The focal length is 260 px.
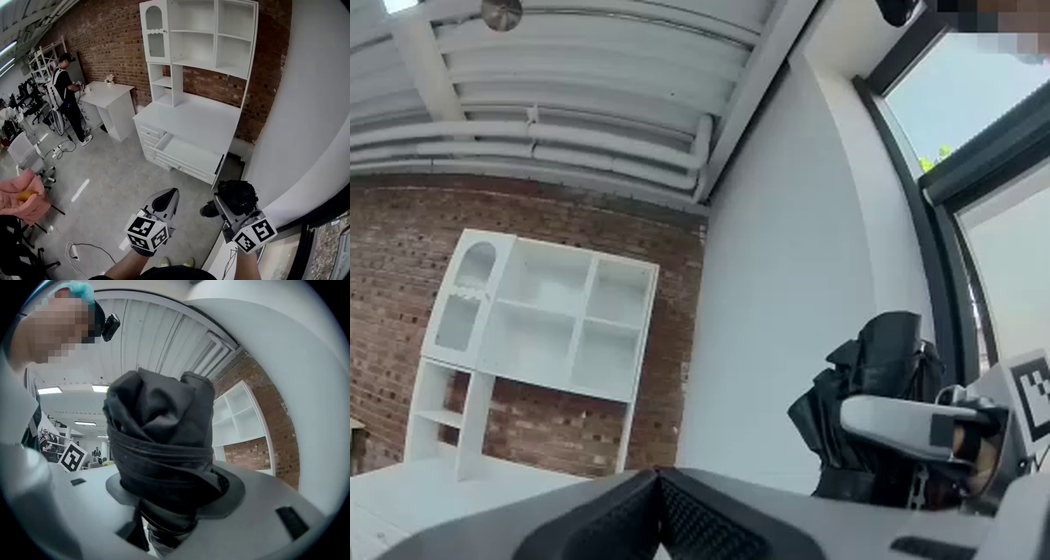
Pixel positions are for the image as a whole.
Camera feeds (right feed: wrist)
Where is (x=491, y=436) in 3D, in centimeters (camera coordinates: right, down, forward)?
(-104.9, 76.4, 90.5)

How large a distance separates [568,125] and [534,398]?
1.755 meters

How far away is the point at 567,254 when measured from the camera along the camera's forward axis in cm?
116.8

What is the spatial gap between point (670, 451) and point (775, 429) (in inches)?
32.62

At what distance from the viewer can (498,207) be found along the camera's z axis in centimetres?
140.6

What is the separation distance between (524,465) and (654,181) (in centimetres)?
176.1

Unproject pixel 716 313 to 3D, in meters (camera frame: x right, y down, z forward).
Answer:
(0.082, 0.159, 1.280)

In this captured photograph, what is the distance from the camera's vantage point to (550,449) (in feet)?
3.251

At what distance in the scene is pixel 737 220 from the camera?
134.7 cm

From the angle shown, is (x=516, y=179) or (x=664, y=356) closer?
(x=664, y=356)

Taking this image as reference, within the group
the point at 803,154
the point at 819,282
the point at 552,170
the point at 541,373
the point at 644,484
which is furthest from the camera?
the point at 552,170

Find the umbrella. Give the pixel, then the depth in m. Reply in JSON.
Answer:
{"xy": [889, 356], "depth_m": 0.164}

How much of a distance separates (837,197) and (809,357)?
1.396 ft

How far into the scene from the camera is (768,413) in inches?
27.36

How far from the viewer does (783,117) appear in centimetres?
109.5

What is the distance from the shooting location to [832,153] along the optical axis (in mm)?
736

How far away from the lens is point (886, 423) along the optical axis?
12.6 centimetres

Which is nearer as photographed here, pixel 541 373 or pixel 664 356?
pixel 541 373
